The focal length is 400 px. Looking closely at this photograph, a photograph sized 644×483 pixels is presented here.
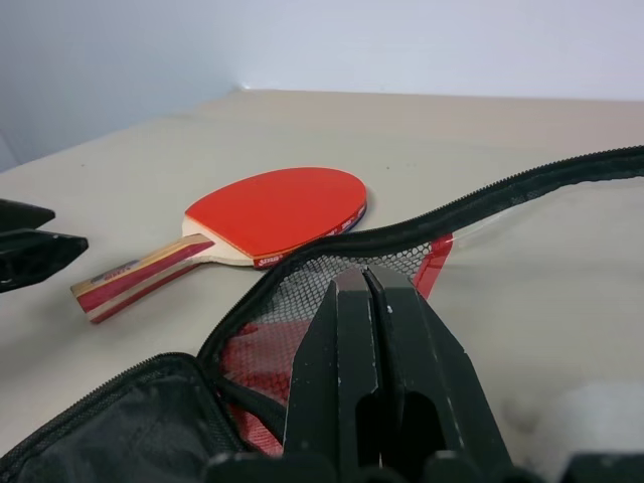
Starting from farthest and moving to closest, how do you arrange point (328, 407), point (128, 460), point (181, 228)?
point (181, 228) → point (128, 460) → point (328, 407)

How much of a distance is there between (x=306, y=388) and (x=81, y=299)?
9.26 inches

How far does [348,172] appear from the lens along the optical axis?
39.4 centimetres

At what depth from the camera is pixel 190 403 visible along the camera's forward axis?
0.177 meters

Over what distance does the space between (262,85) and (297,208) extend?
1.983 ft

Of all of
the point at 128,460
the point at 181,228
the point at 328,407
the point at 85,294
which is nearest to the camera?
the point at 328,407

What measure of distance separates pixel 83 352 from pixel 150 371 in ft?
0.216

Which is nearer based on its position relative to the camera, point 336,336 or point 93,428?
point 336,336

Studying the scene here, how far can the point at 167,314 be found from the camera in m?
0.249

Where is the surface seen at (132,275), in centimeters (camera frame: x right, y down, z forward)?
(-12.3, 2.1, 26.3)

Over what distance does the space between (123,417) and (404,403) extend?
16.6 centimetres

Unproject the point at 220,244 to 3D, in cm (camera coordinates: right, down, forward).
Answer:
(-7.0, 0.1, 28.8)

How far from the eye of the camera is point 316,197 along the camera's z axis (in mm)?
329

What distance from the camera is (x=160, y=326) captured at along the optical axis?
240mm

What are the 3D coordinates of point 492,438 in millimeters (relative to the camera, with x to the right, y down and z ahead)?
(25, 28, 56)

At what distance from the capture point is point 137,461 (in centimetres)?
16.1

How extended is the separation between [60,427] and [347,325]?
17.7 cm

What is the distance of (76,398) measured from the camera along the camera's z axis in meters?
0.199

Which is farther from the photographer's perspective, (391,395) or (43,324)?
(43,324)

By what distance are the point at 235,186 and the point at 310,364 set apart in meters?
0.315

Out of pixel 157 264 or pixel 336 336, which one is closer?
pixel 336 336

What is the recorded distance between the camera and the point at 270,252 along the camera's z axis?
0.881ft

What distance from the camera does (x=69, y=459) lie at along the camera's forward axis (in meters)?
0.167
